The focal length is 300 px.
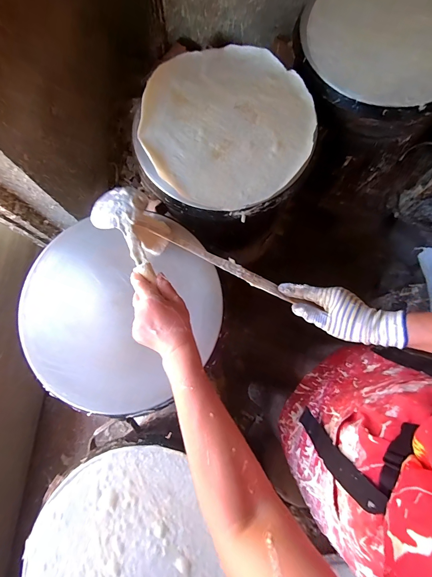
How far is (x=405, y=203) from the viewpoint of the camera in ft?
3.473

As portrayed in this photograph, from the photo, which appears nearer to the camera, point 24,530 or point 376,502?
point 376,502

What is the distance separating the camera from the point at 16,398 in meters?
1.170

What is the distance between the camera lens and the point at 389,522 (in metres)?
0.278

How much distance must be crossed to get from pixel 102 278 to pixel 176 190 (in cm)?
22.3

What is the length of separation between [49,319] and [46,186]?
39.7 centimetres

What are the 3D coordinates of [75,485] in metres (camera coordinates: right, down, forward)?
(-0.237, 0.331, 0.511)

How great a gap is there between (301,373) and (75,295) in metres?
0.742

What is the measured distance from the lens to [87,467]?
1.697ft

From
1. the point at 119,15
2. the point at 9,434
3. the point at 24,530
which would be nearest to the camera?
the point at 119,15

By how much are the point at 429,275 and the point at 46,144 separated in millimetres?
1108

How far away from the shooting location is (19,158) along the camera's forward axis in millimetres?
675

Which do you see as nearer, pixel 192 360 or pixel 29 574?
pixel 192 360

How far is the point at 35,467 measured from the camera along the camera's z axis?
134.2 cm

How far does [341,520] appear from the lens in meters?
0.414

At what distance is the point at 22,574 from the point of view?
50.7cm

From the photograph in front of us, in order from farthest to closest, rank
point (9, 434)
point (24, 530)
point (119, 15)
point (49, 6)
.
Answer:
point (24, 530) > point (9, 434) > point (119, 15) > point (49, 6)

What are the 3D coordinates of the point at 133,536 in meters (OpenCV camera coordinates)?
(-0.131, 0.395, 0.487)

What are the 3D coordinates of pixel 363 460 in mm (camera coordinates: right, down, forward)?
(186, 217, 385)

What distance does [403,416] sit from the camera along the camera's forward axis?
1.236 ft

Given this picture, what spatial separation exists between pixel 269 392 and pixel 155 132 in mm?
1040

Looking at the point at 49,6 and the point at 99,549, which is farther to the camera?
the point at 49,6

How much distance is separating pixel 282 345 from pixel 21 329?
1030 mm
